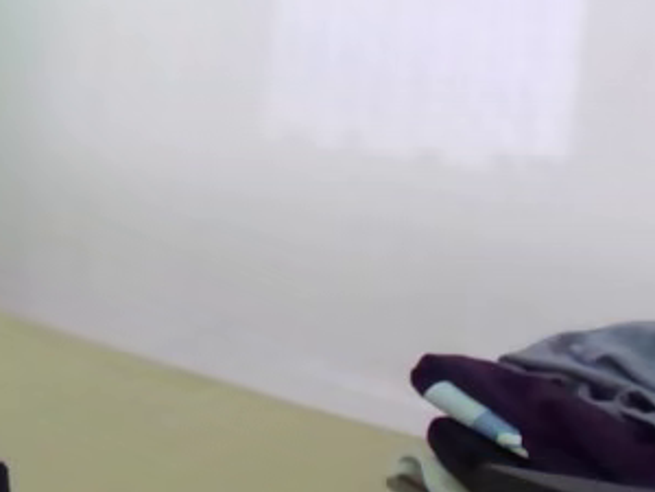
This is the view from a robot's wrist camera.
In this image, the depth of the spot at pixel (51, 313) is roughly 867 mm.
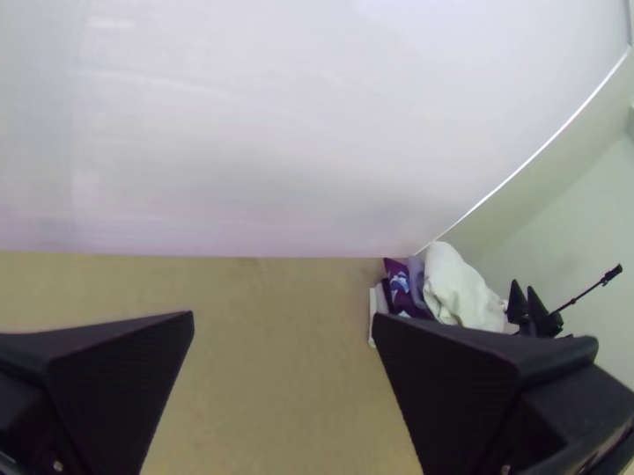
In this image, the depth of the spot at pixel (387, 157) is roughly 662 mm.
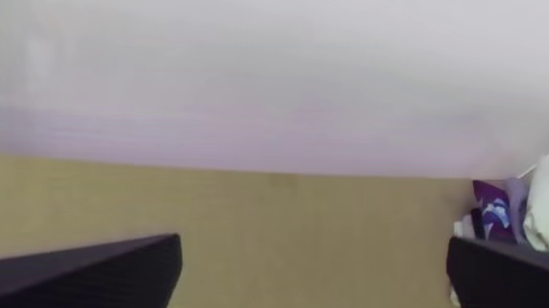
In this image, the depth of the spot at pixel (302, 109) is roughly 709 mm.
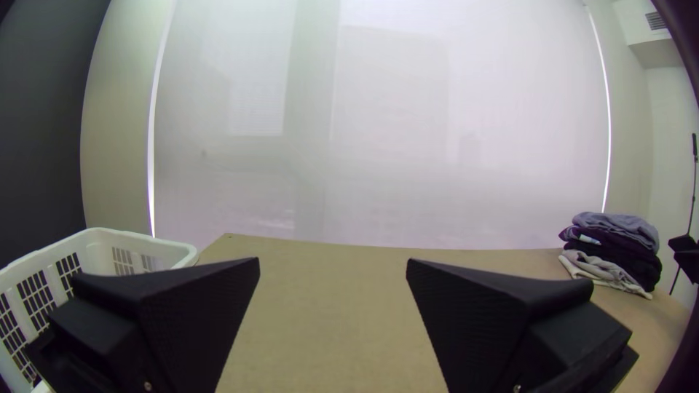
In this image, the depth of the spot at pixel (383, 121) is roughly 627 mm.
